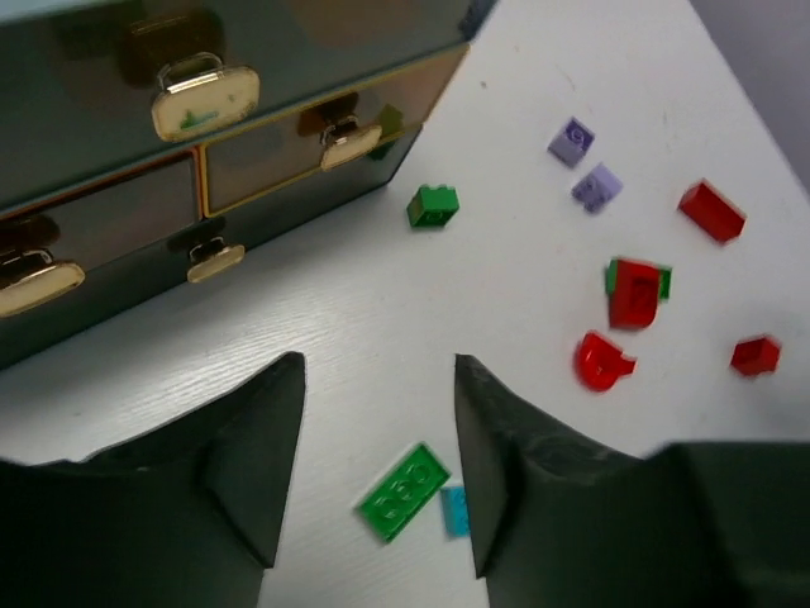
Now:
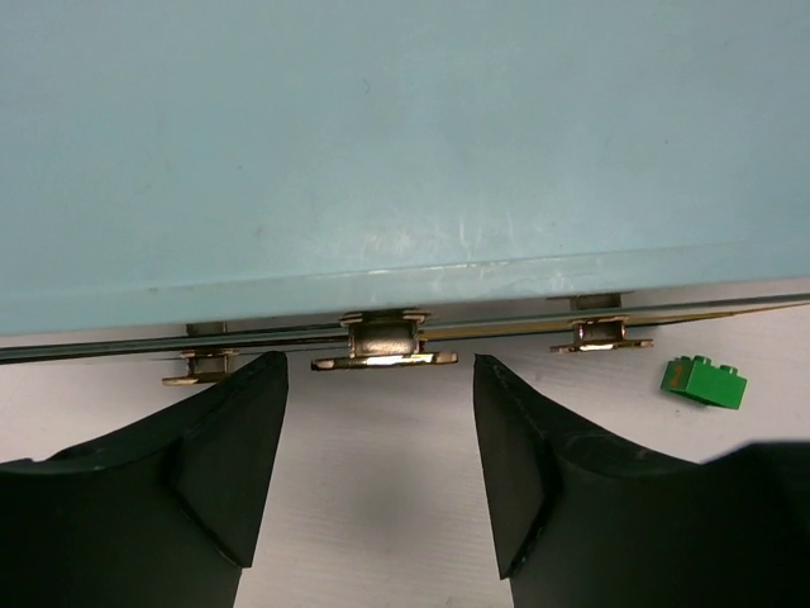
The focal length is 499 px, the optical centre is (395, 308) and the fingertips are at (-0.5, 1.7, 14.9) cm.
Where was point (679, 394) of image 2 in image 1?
[424, 225]
